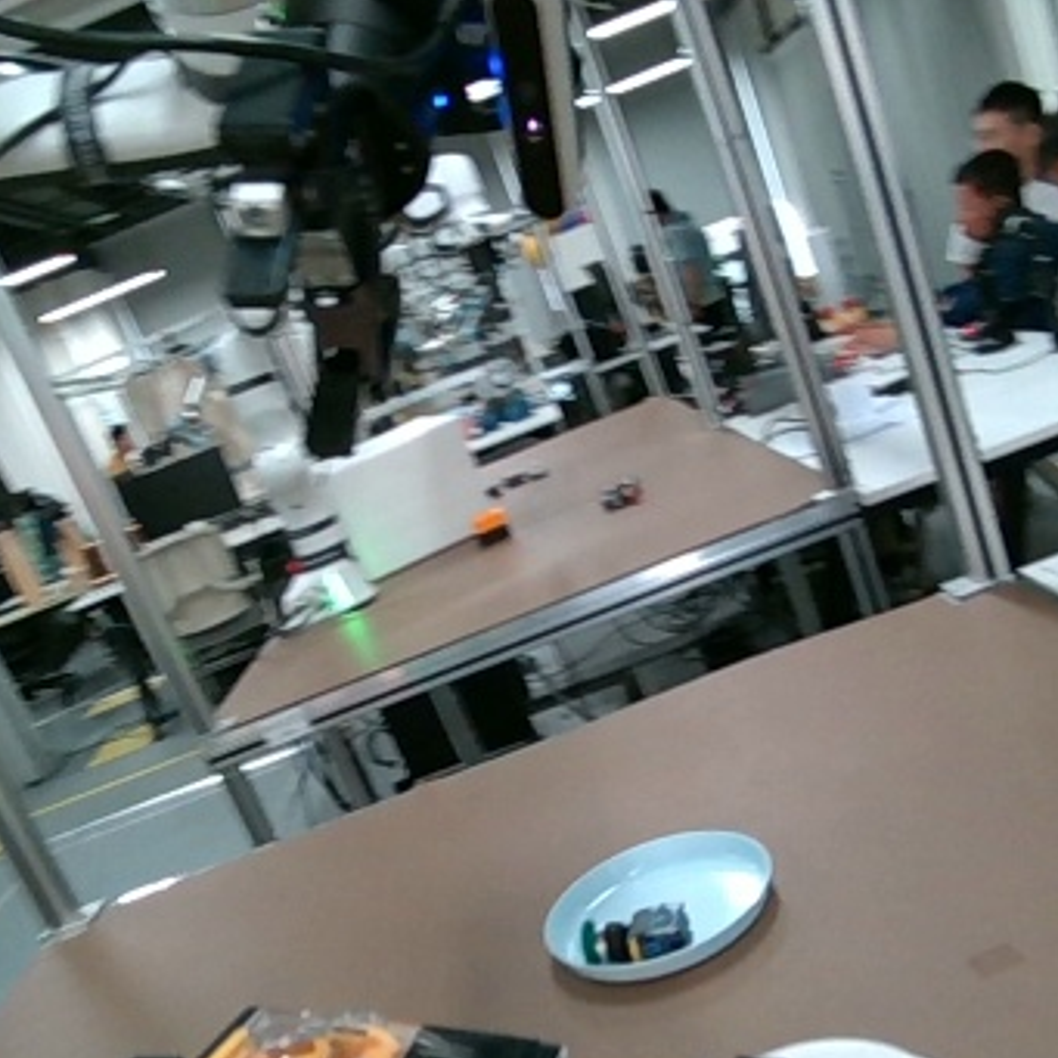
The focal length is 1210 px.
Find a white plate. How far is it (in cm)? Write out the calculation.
Pixel: (712, 873)
Edges: (547, 946), (770, 871)
Size in the image = √((770 - 547)² + (946 - 871)²) = 235 px
Physical size ≈ 18.2 cm
Depth = focal length · physical size / size in the image = 1210 · 18.2 / 235 = 93.7 cm
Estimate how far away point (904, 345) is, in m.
1.292
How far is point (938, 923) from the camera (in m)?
0.804
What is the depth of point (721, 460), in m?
2.666
